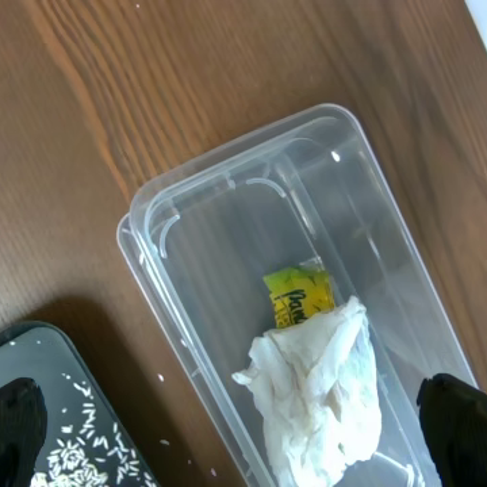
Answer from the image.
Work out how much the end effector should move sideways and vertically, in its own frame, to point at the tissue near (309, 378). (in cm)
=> Right by 5.6 cm, down by 14.0 cm.
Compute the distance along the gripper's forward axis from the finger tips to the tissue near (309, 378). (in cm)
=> 15.7 cm.
